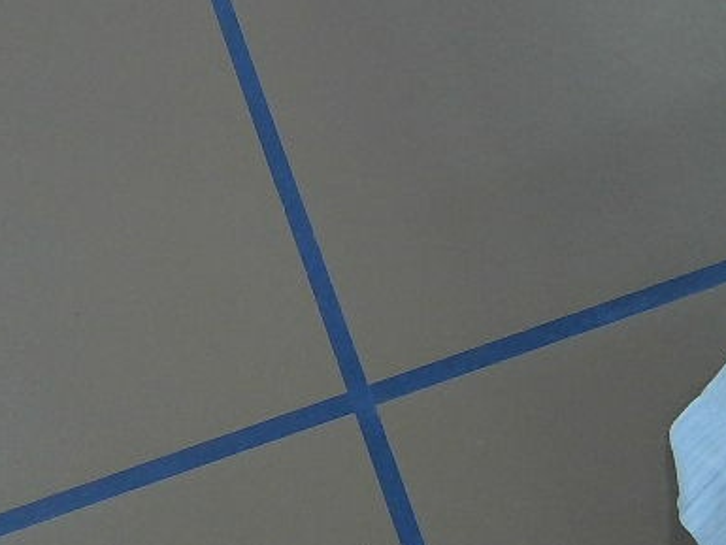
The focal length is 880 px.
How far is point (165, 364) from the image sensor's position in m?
0.41

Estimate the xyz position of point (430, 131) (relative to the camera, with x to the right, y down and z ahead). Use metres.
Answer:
(0.034, -0.071, 0.444)

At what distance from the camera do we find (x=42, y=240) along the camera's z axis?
1.426 feet

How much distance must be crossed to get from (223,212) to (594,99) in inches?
7.64

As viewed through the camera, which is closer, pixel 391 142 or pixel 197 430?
pixel 197 430

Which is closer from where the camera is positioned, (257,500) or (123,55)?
(257,500)

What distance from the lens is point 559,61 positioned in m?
0.45

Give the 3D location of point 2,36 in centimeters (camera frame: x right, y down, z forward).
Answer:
(-19.6, -12.9, 47.4)

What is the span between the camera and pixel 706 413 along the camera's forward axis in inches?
15.32

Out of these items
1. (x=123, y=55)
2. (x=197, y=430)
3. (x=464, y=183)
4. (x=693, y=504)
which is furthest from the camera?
(x=123, y=55)

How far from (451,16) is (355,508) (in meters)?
0.26

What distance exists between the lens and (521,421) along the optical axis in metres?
0.40

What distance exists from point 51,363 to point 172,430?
69mm

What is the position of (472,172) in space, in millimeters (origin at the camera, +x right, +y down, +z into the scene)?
(54, -49, 436)

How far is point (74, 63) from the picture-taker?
466mm

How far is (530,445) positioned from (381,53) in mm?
213

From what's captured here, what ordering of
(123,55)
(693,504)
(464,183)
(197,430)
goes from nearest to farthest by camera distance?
(693,504) < (197,430) < (464,183) < (123,55)

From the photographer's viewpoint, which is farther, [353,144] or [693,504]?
[353,144]

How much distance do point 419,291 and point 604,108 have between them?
0.13 m

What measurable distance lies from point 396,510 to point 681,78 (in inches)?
10.05

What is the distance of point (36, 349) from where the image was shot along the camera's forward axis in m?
0.42

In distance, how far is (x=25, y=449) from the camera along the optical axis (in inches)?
15.82

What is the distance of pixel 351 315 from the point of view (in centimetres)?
41.5
